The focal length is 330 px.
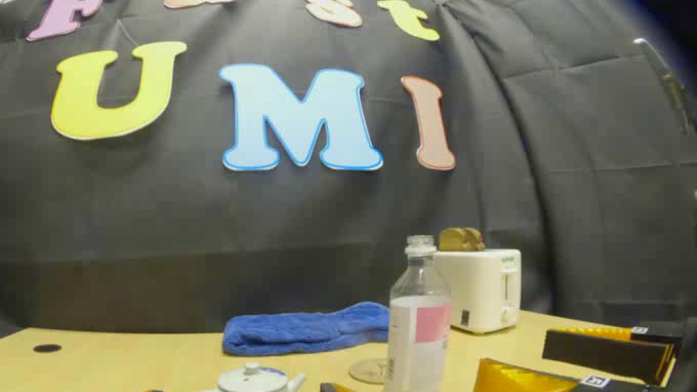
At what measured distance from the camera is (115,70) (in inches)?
25.27

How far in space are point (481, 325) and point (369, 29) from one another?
982 mm

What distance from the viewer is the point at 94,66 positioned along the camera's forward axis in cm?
61.3

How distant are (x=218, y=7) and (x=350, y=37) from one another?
15.99 inches

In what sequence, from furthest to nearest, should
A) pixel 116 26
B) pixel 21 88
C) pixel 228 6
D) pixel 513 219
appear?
pixel 513 219 > pixel 228 6 > pixel 116 26 > pixel 21 88

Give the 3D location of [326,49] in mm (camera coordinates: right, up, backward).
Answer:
(-26, 480, -874)

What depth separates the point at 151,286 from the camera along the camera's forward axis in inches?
22.28

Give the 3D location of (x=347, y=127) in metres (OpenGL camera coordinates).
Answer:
(0.007, 0.193, -0.815)

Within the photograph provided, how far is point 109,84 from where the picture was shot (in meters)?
0.626

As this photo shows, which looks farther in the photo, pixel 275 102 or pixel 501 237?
pixel 501 237

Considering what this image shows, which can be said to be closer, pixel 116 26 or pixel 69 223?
pixel 69 223

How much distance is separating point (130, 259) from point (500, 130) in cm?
119.1

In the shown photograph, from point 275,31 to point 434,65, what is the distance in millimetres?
518

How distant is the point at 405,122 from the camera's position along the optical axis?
0.892 meters

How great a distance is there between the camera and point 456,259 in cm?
64.5

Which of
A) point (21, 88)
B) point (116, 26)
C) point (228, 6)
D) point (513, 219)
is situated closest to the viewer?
point (21, 88)

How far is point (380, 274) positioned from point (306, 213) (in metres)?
0.242

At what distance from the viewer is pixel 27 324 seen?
42.4 cm

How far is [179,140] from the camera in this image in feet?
2.165

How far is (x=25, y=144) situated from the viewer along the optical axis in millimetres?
498

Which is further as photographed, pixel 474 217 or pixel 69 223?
pixel 474 217

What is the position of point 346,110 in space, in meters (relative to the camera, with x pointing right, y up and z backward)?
(0.008, 0.249, -0.829)

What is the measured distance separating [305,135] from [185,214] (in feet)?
1.144
